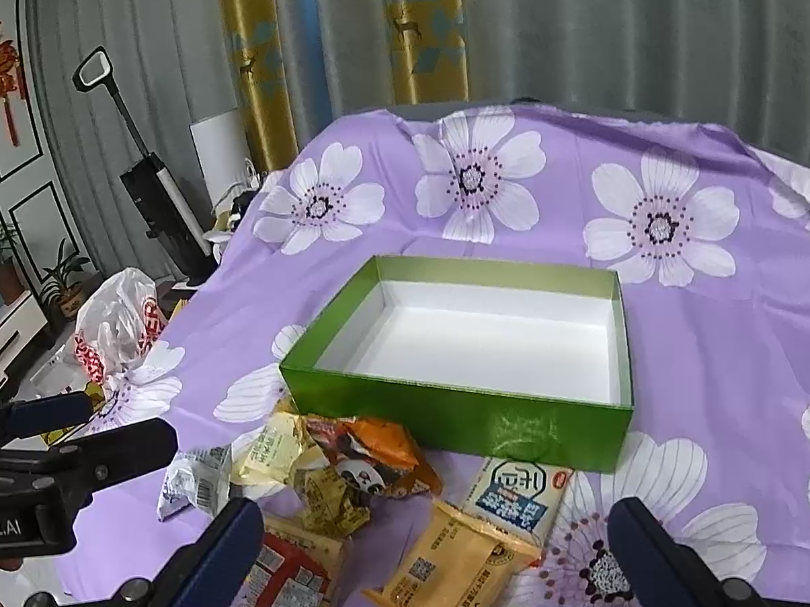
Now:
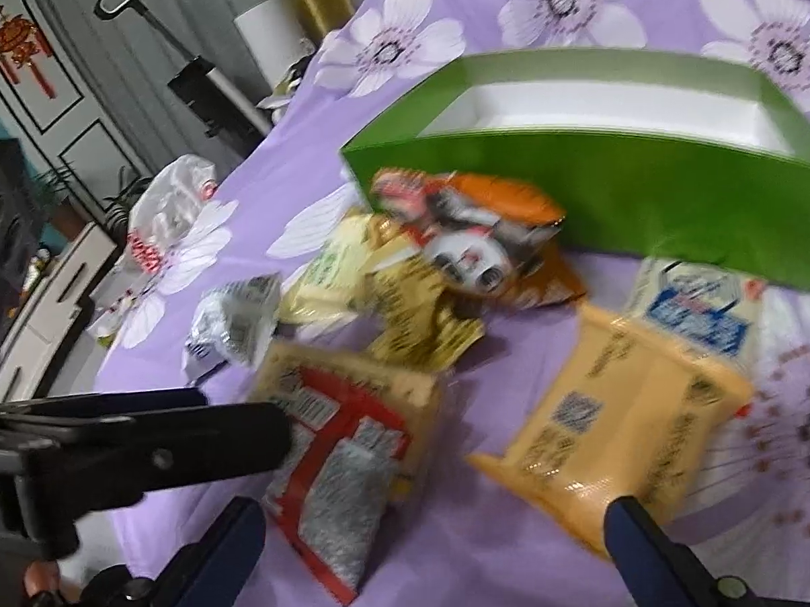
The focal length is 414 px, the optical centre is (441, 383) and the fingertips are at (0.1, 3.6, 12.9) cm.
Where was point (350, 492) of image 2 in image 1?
out of view
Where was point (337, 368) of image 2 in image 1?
[280, 531]
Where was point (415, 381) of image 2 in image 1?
[329, 543]
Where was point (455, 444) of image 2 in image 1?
[354, 583]
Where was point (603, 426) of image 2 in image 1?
[435, 577]
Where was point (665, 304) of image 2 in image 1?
[490, 495]
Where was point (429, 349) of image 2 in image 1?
[338, 523]
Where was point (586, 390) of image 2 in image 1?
[427, 557]
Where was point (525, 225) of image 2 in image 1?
[395, 466]
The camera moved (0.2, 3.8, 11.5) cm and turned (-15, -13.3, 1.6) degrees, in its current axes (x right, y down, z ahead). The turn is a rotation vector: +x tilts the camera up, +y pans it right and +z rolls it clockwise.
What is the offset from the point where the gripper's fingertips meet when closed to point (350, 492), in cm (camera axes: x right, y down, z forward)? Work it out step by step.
Same point in image 1: out of view, so can't triangulate
Depth by eye ≈ 13.9 cm
Right of the camera ≈ -3.2 cm
Down from the camera ≈ 3.8 cm
Offset = (right, down, depth) - fingertips = (-3.2, 3.8, 13.9) - (0.1, 3.6, 12.9) = (-3.3, 0.2, 1.0) cm
Between the fingers? maybe
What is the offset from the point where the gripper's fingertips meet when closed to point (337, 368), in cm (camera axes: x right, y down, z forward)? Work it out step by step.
Same point in image 1: (280, 531)
Lens distortion: too large to triangulate
Depth by eye ≈ 18.4 cm
Right of the camera = (x - centre x) * depth / focal length = (337 - 441) * 18.4 / 414 = -4.6 cm
Down from the camera = (y - centre y) * depth / focal length = (368 - 383) * 18.4 / 414 = -0.7 cm
Offset = (right, down, depth) - fingertips = (-4.6, -0.7, 18.4) - (0.1, 3.6, 12.9) = (-4.7, -4.3, 5.5) cm
Between the fingers? no
